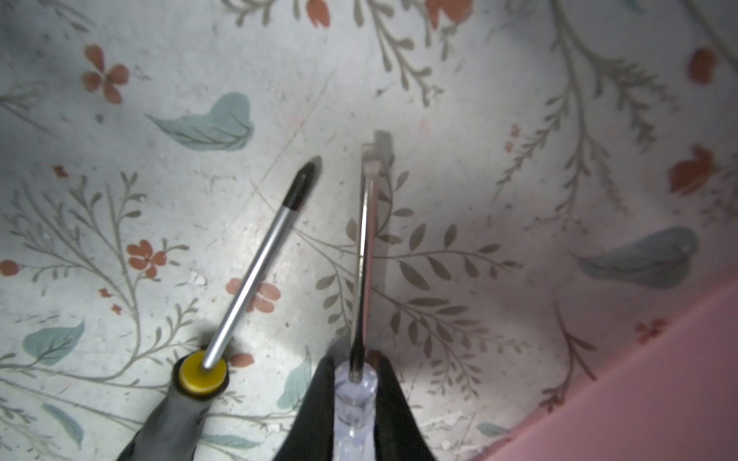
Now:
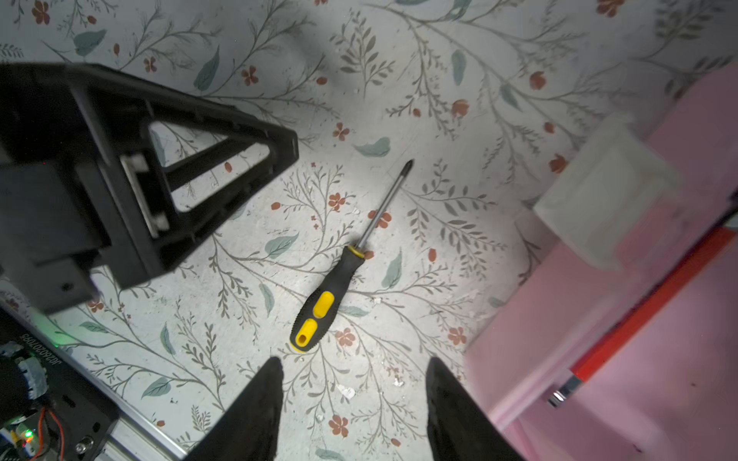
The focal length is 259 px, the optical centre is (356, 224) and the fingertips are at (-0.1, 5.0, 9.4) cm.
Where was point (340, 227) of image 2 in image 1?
[170, 310]
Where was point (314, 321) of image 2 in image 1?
out of view
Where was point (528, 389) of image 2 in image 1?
out of view
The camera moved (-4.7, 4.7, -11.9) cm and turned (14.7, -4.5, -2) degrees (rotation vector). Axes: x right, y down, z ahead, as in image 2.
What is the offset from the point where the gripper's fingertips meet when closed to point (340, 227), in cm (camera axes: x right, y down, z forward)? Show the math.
Same point in image 1: (170, 310)
Lens distortion: small
With the camera's turn undone = (170, 310) rotated by (-14.7, 4.5, 2) degrees = (175, 378)
Parallax in x = 175 − 340 = -165 px
Pixels from centre = 175 − 356 = -181 px
Depth = (focal length × move right − pixels from centre × move ahead) / parallax = (259 × (-4.7) − (-181) × (-11.9)) / (-165) = (-1217.3 − 2153.9) / (-165) = -3371.2 / (-165) = 20.4 cm
Right of the camera = (x − centre x) × depth / focal length = (340 − 356) × 20.4 / 259 = -1.3 cm
Down from the camera = (y − centre y) × depth / focal length = (227 − 224) × 20.4 / 259 = 0.2 cm
Offset = (right, down, depth) − fingertips = (-1.3, 0.2, 20.4) − (-0.1, 5.0, 9.4) = (-1.2, -4.8, 11.0) cm
Between the fingers? no
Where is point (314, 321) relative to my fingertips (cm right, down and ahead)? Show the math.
Same point in image 1: out of view, so can't triangulate
Estimated depth ≈ 18.7 cm
Right of the camera ≈ -3.0 cm
Down from the camera ≈ 6.6 cm
Offset = (right, down, depth) − fingertips = (-3.0, 6.6, 18.7) − (-0.1, 5.0, 9.4) = (-2.9, 1.6, 9.3) cm
Between the fingers? no
